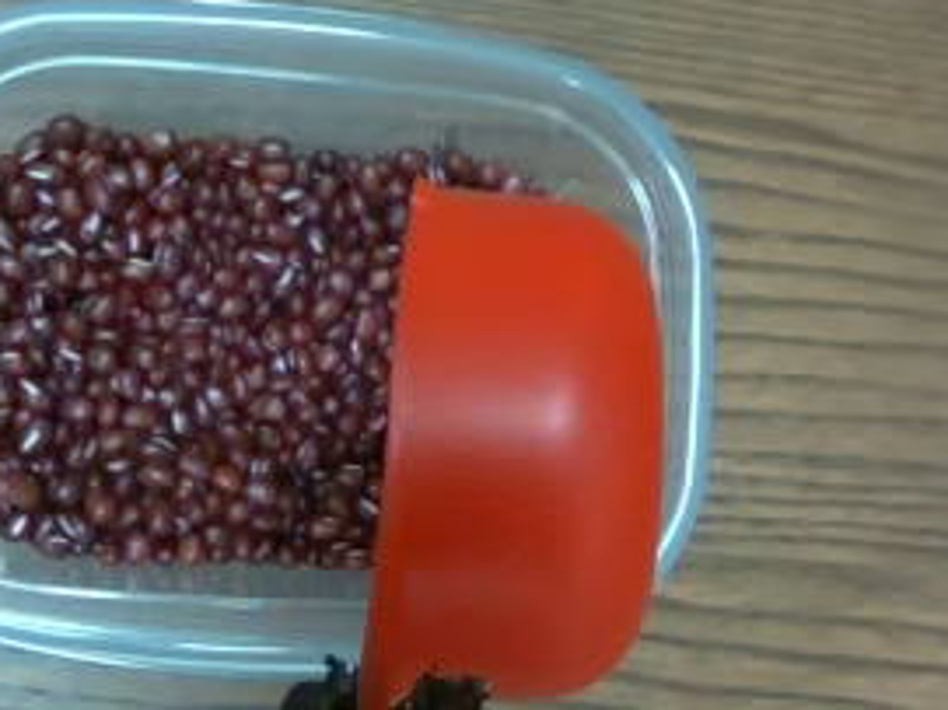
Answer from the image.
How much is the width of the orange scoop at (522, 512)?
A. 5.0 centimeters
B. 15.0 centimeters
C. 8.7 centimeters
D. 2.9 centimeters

D

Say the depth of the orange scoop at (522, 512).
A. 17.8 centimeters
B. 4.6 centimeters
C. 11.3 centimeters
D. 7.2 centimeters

C

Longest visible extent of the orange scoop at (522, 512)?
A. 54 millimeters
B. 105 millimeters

A

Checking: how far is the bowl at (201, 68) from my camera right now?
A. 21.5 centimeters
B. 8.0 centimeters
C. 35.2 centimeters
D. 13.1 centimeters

A

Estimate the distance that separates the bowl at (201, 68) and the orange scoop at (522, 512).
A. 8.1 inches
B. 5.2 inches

B

